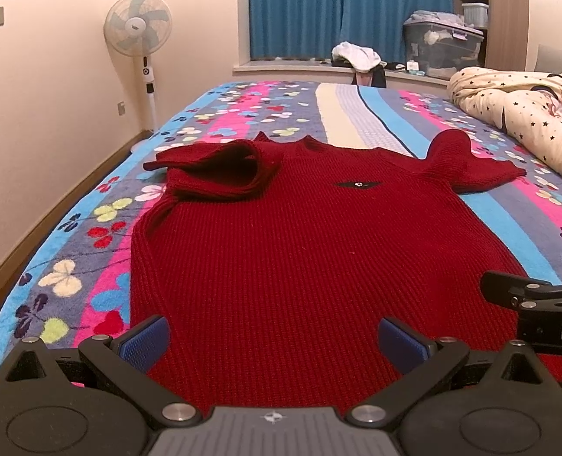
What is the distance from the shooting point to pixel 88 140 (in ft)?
5.184

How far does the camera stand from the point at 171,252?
352 mm

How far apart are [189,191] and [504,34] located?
2607 millimetres

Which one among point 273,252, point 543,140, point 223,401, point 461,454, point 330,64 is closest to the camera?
point 461,454

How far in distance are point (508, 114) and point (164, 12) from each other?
1914 mm

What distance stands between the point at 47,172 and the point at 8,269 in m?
0.517

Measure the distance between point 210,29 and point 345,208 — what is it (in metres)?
2.054

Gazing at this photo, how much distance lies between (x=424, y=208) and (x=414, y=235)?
0.277ft

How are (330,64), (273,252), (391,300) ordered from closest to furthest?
(391,300) < (273,252) < (330,64)

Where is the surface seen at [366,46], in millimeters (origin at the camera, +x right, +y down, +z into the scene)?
(749, -1589, 2435)

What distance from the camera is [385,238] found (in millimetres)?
380

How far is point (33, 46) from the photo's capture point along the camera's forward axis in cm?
98.0

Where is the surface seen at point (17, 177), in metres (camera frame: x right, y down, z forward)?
(-1.137, -0.235, 1.040)

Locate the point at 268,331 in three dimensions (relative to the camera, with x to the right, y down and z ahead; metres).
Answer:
(-0.010, 0.089, 0.268)

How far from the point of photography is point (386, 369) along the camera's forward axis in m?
0.232

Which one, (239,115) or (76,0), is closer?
(239,115)

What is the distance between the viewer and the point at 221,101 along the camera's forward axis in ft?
3.897

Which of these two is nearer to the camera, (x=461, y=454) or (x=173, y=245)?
(x=461, y=454)

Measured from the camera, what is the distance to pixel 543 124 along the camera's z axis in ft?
2.588

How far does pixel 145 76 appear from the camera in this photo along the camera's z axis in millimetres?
1862

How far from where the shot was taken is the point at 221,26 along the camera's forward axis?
1880 mm

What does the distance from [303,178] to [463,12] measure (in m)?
2.926
